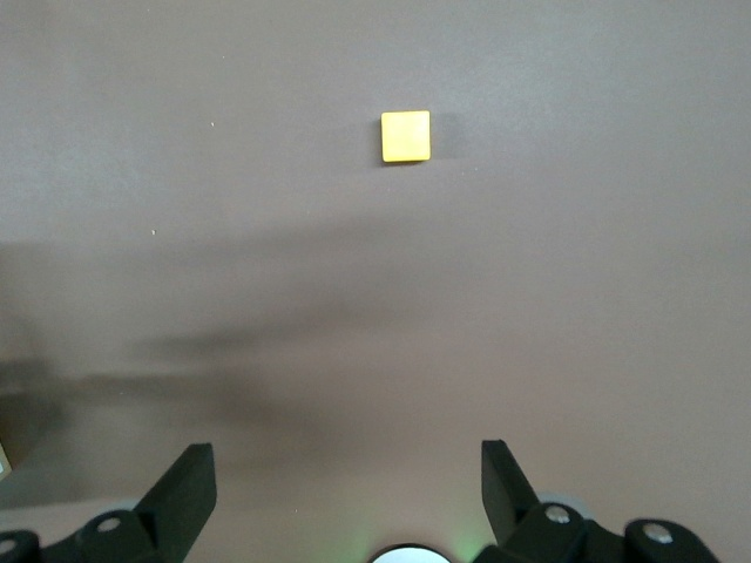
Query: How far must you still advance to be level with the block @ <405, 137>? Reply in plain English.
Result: The forward distance from the fingertips along the approach axis to the block @ <405, 137> is 34.9 cm.
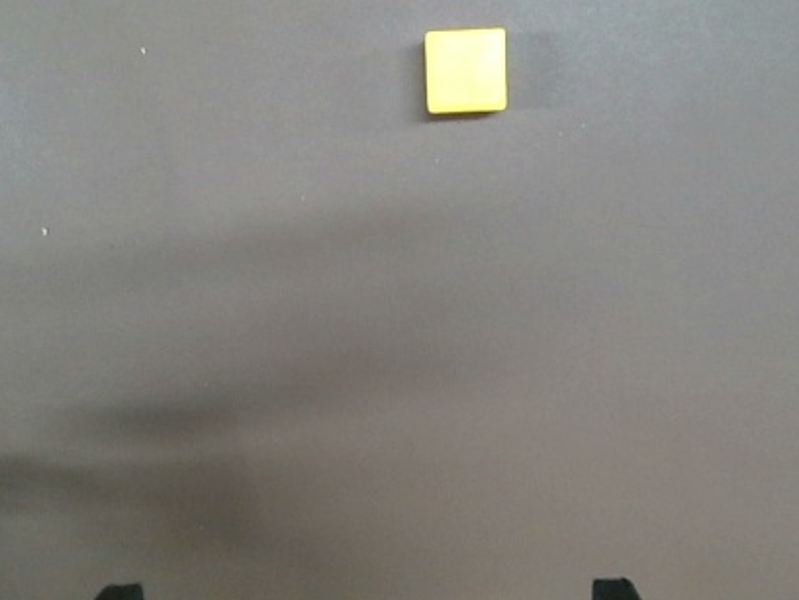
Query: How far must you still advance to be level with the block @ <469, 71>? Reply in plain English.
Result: The forward distance from the fingertips along the approach axis to the block @ <469, 71> is 34.9 cm.
